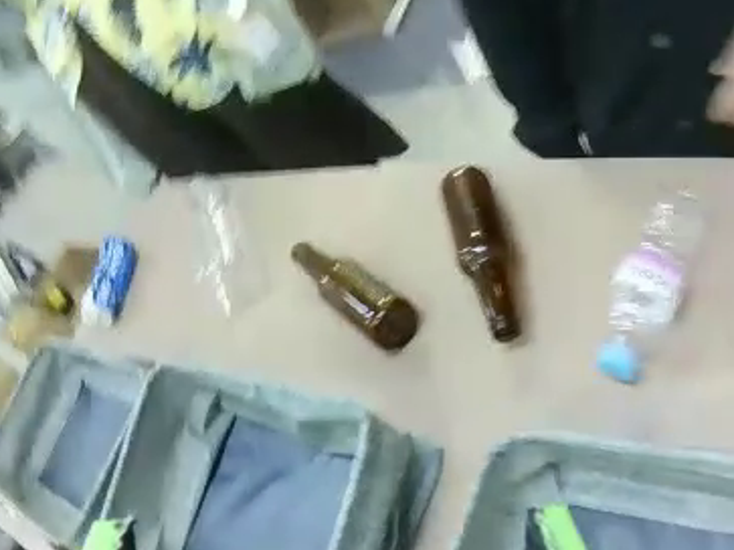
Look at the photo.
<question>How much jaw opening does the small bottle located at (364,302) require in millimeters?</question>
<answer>48 mm</answer>
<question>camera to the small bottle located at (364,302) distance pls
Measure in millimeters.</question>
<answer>696 mm</answer>
